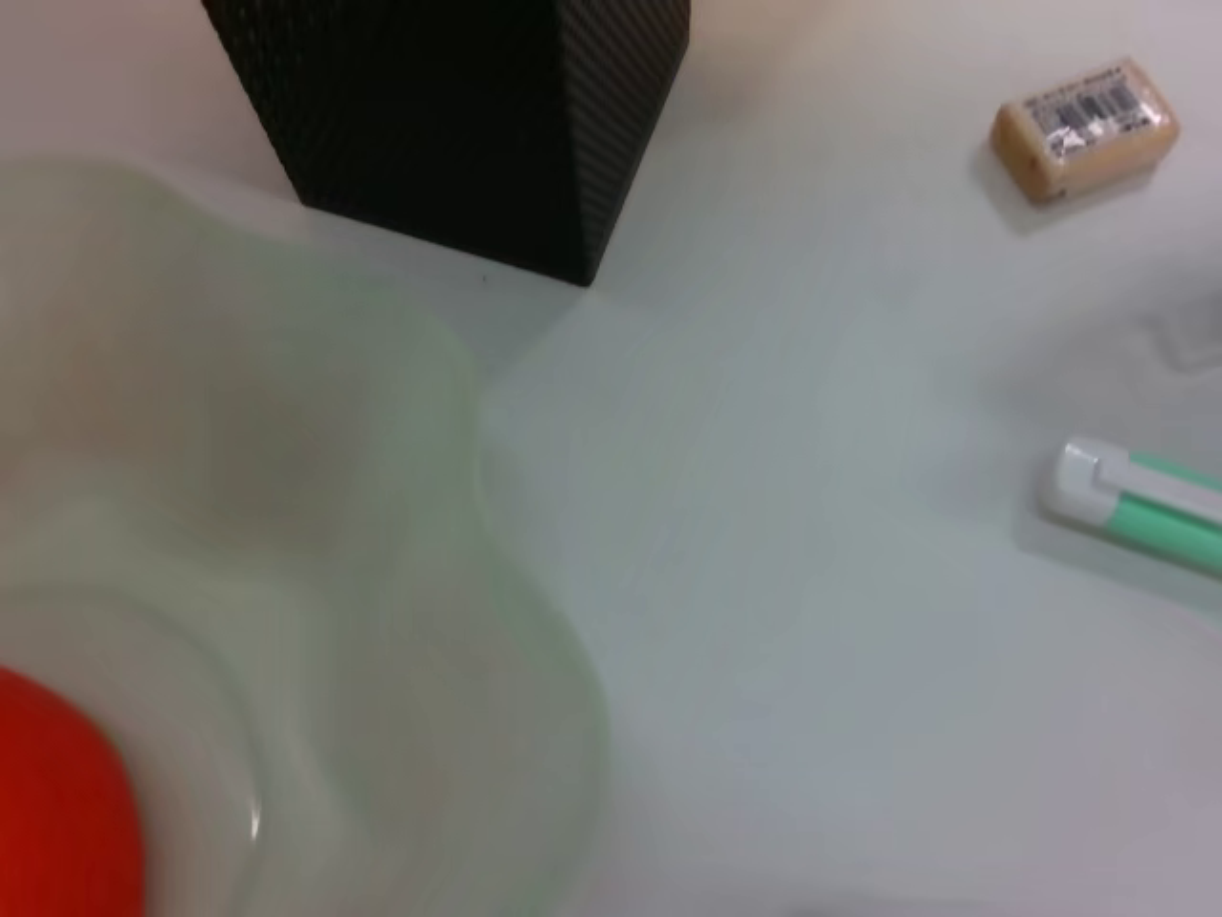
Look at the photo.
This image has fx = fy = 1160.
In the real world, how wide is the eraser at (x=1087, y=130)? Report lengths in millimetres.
25
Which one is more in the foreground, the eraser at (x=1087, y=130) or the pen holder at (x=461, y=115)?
pen holder
